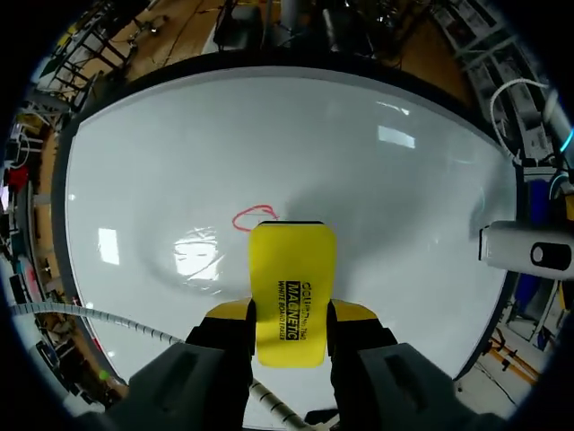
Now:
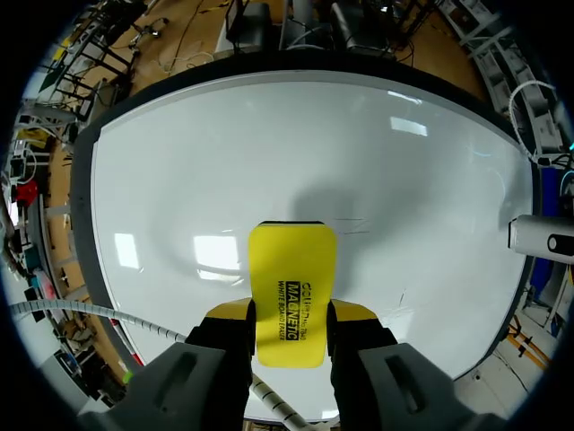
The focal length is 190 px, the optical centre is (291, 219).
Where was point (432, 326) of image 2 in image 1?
hidden
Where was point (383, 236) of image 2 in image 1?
hidden
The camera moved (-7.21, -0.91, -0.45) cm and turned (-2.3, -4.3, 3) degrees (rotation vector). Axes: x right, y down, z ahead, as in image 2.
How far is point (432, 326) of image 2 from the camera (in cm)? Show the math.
In image 1: hidden, so can't triangulate
Estimated depth ≈ 18.3 cm
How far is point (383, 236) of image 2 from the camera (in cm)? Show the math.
In image 1: hidden, so can't triangulate
Estimated depth ≈ 16.8 cm
